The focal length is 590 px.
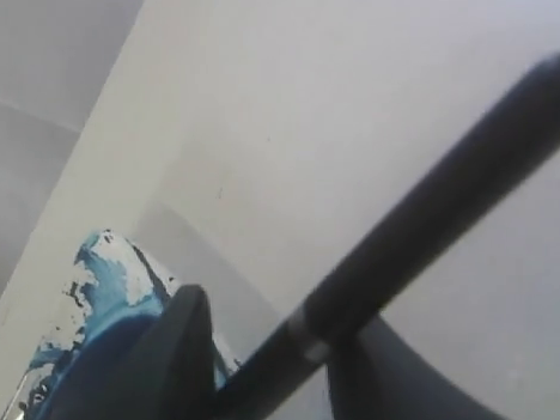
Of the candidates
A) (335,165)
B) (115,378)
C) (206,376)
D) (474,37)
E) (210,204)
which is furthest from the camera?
(210,204)

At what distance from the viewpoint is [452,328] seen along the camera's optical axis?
16.9 cm

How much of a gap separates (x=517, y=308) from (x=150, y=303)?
173 mm

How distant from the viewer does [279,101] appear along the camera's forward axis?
27.6 centimetres

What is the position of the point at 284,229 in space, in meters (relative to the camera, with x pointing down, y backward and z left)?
(0.008, -0.240, -0.002)

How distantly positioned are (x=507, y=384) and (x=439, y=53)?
0.370ft

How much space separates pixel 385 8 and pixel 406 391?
0.19 m

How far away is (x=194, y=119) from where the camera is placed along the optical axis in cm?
33.7

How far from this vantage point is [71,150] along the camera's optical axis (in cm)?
56.3

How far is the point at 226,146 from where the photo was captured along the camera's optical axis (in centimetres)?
29.8

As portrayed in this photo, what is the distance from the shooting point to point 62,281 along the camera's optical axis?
40.2 cm

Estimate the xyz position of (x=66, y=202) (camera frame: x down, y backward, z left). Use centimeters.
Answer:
(-0.6, -45.7, 16.7)

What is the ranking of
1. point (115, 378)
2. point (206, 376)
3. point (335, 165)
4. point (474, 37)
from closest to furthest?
1. point (115, 378)
2. point (206, 376)
3. point (474, 37)
4. point (335, 165)

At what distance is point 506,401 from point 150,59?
0.36 metres

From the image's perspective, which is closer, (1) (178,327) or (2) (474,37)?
(1) (178,327)

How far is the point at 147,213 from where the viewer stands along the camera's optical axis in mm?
341

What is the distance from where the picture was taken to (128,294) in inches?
11.57

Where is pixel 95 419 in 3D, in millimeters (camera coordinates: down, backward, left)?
(26, -75, 23)

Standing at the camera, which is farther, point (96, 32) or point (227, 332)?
point (96, 32)

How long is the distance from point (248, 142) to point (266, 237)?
5.9 centimetres

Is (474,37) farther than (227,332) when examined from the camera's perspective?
No

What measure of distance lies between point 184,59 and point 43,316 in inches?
7.85

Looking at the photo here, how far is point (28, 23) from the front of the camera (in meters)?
0.51
